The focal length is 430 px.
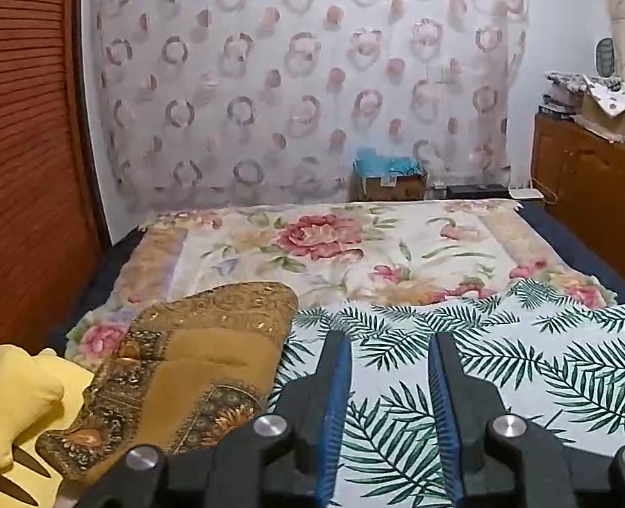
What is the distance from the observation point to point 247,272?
3.769 feet

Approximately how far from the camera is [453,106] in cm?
199.7

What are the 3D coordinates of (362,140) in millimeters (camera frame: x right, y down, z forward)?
(244, -567, 2081)

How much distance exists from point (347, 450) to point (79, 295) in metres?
0.898

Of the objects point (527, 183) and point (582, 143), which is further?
point (527, 183)

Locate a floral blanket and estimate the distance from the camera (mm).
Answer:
(339,251), 1225 mm

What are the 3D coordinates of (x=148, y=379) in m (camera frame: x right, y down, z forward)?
(-0.145, 0.107, 0.342)

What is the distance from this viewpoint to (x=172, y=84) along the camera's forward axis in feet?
6.239

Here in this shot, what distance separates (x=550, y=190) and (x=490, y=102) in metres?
0.583

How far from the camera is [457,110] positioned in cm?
200.3

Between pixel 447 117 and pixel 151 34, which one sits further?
pixel 447 117

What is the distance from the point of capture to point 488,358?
414 mm

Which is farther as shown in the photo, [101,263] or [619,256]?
[619,256]

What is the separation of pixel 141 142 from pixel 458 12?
1.725m

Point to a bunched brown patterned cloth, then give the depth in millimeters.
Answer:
(201,356), 362 millimeters

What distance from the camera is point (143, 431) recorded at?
304 millimetres

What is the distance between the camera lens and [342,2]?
5.850 ft

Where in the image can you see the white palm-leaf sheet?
(569, 397)

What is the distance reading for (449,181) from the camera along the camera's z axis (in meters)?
2.154

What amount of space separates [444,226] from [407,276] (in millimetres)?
353

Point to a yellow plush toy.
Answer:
(13,439)
